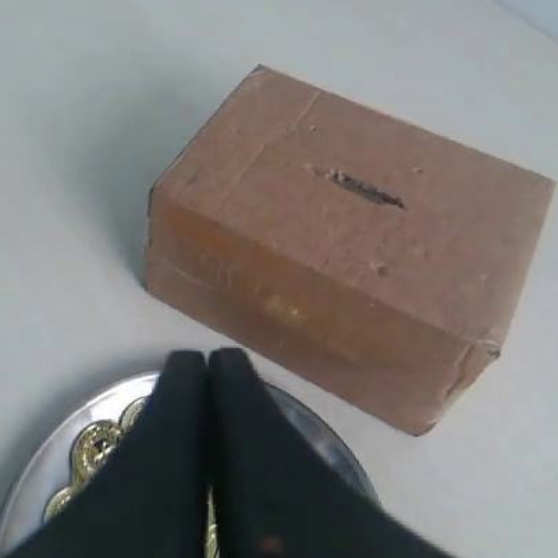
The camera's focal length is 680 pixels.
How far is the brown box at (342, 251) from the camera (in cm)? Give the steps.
Real size ~ 19.5 cm
Edges: (159, 180), (512, 318)
Size in pixels = sqrt((512 - 159)**2 + (318 - 180)**2) = 379 px
Distance from the camera = focal length * real size / size in pixels = 680 * 19.5 / 379 = 35.0 cm
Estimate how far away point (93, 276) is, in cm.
46.6
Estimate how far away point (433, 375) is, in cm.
35.6
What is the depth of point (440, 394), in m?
0.363
